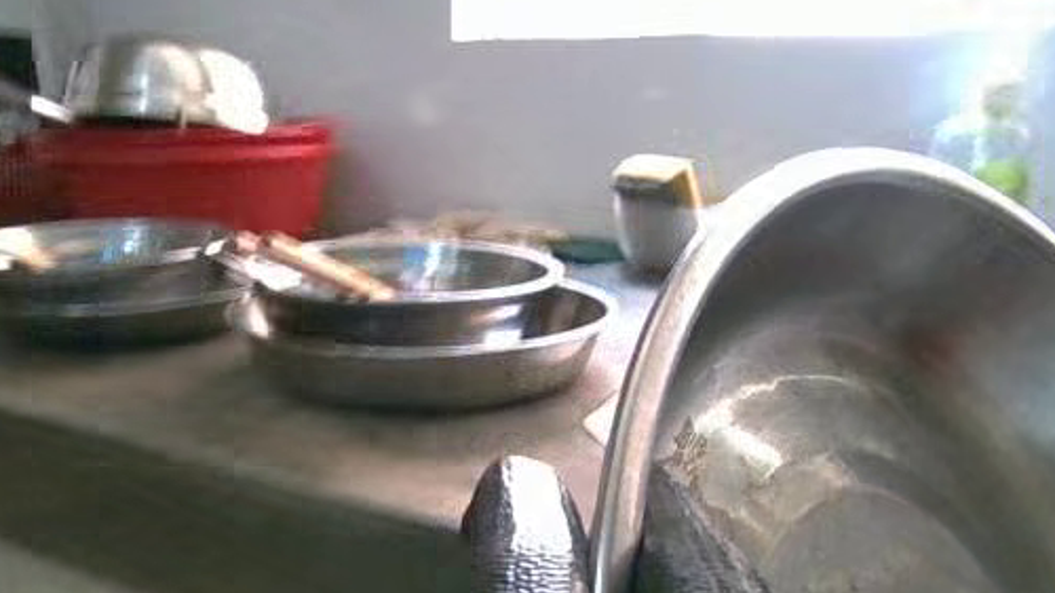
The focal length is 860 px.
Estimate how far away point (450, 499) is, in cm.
28.9
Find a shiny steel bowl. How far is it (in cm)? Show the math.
Position in the image: (155, 79)
Endpoints: (70, 72), (262, 89)
Size in the image = sqrt((262 - 70)**2 + (89 - 72)**2) = 193 px
Real size ~ 15.8 cm
Distance from the camera = focal length * real size / size in the image = 860 * 15.8 / 193 = 70.4 cm
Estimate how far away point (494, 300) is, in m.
0.366
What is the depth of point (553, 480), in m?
0.086
